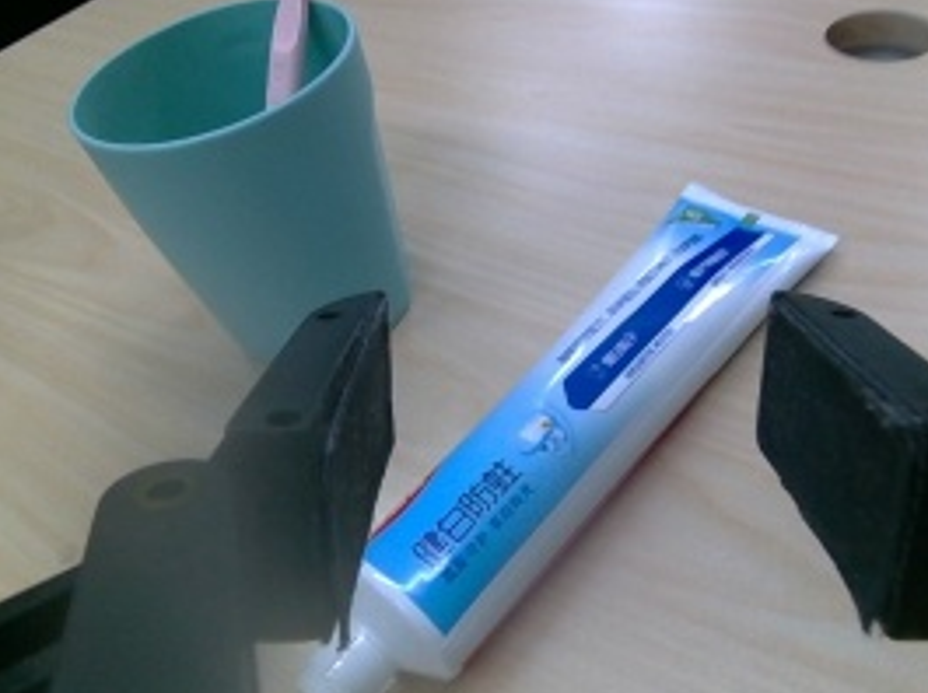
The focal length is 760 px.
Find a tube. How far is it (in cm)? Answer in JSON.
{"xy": [464, 547], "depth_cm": 17.4}
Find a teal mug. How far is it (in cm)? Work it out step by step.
Location: (250, 187)
Opposite edges: (135, 216), (380, 142)
Apparent size = sqrt((380 - 135)^2 + (216 - 142)^2) = 256 px
Real size: about 7.3 cm
Distance from the camera = focal length * real size / apparent size = 760 * 7.3 / 256 = 21.7 cm
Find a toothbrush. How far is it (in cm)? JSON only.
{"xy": [292, 15], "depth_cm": 23.8}
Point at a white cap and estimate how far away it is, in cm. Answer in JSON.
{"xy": [348, 677], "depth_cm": 16.8}
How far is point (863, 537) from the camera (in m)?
0.07
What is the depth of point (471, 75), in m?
0.39
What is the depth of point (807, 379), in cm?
8.2
